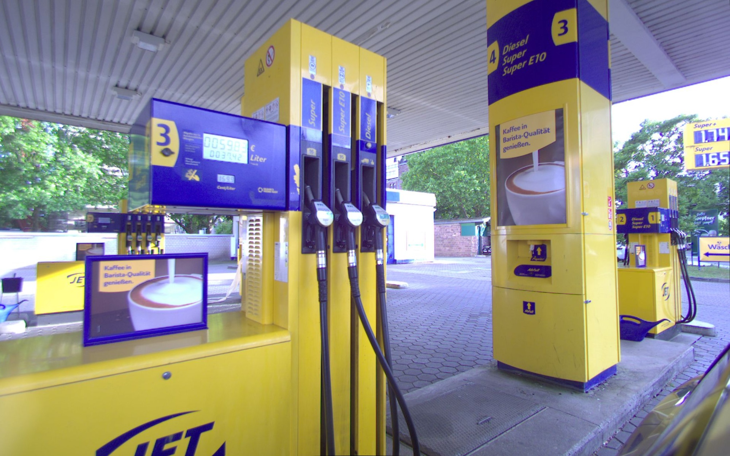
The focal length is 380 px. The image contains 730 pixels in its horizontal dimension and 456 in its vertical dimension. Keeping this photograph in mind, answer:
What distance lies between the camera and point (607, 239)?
3.57 m

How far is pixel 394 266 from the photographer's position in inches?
823

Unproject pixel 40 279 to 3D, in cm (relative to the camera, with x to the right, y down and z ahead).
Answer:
(-536, 90, 632)

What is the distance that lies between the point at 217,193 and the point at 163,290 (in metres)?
7.26

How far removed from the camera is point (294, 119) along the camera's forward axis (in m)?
1.43

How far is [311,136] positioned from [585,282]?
15.2m

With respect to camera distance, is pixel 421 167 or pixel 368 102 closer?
pixel 368 102

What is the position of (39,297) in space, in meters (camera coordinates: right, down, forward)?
(-5.34, 1.18, 6.30)

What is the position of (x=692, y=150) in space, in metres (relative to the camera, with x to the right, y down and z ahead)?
(14.63, -3.11, 16.61)

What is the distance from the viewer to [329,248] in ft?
66.5

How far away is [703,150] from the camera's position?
53.8 feet

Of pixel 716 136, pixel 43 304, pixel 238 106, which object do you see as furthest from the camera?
pixel 716 136

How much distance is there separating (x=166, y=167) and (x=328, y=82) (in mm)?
663

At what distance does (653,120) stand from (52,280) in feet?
95.6

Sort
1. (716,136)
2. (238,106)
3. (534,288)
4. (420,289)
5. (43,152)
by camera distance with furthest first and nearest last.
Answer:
(43,152) → (716,136) → (534,288) → (420,289) → (238,106)

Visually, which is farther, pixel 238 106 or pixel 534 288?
pixel 534 288

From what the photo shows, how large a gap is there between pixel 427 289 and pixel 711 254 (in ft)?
55.9

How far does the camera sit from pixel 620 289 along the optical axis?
538cm

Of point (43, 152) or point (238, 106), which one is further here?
point (43, 152)

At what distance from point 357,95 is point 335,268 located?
9213 millimetres

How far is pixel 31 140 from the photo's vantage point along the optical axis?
27966 mm

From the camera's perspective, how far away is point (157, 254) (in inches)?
309

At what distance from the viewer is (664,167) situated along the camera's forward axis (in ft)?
70.8
